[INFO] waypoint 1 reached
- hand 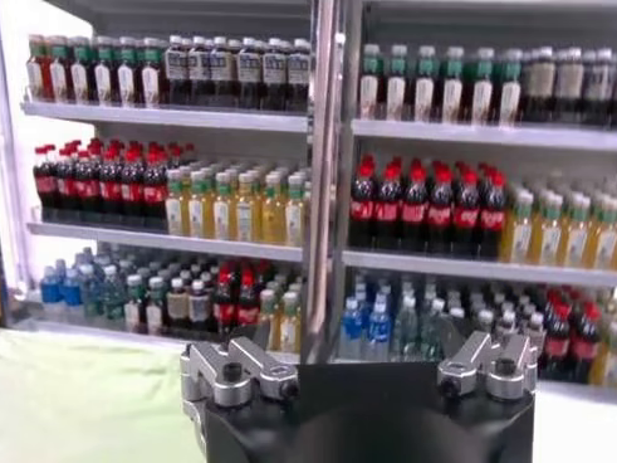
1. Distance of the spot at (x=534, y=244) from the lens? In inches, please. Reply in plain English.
41.8 inches from the camera.
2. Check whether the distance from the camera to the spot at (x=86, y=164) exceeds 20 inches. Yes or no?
Yes
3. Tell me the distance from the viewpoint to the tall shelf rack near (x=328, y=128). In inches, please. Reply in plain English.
Roughly 39.6 inches from the viewpoint.
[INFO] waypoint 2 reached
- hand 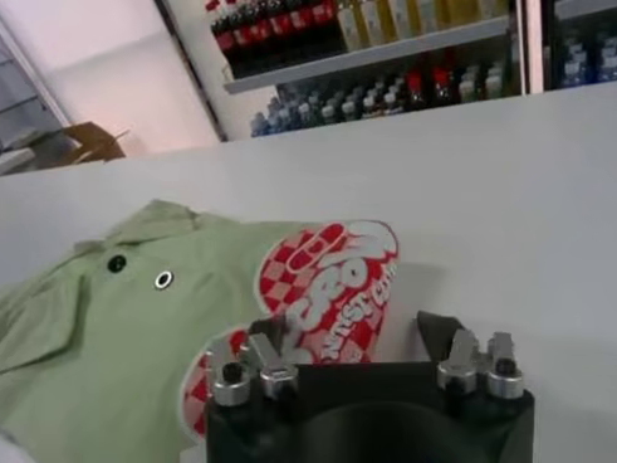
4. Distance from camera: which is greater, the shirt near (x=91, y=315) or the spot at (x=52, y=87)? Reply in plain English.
The spot at (x=52, y=87) is further away.
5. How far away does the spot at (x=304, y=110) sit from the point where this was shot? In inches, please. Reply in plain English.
I'd estimate 53.1 inches.
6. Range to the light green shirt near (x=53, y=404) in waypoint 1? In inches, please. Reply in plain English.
Maybe 16.2 inches.
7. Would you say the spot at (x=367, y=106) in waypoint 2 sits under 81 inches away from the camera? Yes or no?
Yes
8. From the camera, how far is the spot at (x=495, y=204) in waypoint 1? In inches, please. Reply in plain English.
It's roughly 41.9 inches from the lens.
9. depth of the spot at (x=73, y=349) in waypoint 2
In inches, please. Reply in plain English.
Estimated at 12.4 inches.
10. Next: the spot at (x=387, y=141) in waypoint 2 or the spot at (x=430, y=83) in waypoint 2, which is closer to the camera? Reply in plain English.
The spot at (x=387, y=141) in waypoint 2, it seems.
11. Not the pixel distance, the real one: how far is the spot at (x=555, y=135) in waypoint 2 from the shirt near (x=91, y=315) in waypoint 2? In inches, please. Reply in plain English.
Approximately 15.8 inches.
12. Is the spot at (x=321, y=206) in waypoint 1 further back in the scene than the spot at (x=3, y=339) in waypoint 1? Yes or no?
Yes
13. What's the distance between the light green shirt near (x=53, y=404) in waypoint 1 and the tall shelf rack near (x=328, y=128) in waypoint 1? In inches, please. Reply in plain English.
Just about 30.8 inches.
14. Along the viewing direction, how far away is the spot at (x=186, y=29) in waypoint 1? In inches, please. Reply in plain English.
56.9 inches or so.
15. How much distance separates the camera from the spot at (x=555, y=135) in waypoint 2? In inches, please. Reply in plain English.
Maybe 12.9 inches.
